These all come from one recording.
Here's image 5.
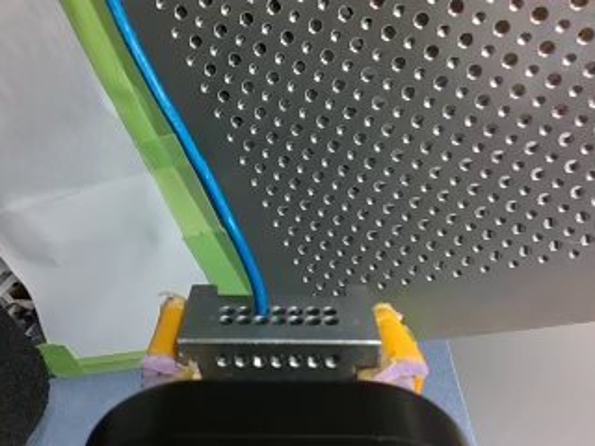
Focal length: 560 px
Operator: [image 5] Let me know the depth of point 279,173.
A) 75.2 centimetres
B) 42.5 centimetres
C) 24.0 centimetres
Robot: B
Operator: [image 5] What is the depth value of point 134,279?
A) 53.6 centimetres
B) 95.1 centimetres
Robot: A
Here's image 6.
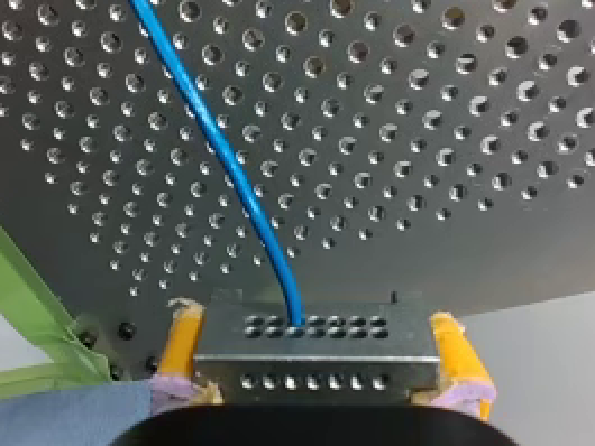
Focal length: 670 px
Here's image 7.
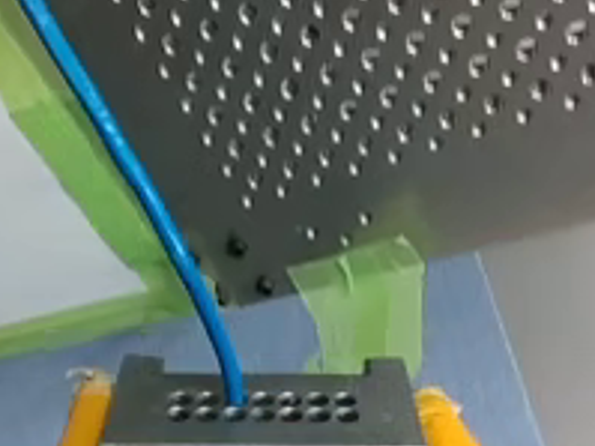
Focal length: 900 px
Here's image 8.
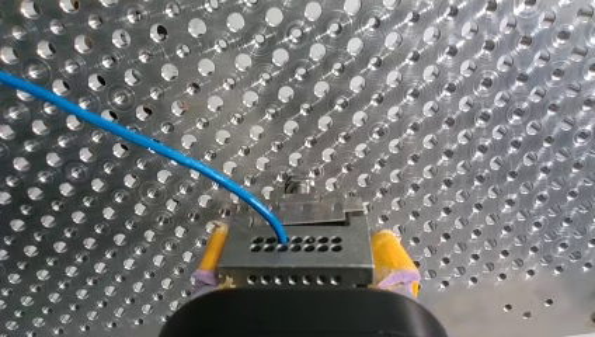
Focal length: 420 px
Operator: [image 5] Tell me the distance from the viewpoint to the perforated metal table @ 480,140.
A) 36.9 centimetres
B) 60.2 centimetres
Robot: A
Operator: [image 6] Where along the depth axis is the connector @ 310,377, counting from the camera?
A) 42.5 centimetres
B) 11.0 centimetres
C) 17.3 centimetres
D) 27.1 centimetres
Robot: B
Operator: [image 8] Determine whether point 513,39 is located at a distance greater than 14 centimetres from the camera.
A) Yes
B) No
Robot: A
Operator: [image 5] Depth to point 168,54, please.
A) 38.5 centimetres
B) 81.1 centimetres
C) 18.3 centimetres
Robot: A
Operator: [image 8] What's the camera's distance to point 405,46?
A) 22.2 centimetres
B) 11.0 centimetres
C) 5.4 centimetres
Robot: A
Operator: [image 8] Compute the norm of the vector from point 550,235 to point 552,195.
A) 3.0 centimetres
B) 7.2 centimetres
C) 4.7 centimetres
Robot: A
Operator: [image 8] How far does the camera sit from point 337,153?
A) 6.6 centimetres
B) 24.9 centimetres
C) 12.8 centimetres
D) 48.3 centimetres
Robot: B
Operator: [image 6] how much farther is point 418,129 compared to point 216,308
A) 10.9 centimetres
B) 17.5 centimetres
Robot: B
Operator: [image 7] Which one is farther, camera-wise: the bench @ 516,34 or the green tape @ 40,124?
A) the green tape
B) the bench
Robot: A
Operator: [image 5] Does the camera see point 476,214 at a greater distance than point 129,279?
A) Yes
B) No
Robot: B
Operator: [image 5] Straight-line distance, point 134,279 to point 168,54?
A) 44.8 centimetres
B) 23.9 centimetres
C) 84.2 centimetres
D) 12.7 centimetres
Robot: B
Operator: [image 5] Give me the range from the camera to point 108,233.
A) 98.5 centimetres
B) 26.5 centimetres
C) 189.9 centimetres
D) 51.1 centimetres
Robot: D
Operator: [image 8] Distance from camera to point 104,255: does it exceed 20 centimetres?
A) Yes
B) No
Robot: A
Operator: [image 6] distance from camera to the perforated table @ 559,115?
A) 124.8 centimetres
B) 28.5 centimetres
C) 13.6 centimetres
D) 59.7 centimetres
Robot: B
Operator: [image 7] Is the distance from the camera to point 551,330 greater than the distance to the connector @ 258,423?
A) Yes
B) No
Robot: A
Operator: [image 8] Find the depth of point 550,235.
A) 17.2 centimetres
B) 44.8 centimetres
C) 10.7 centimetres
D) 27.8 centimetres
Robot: D
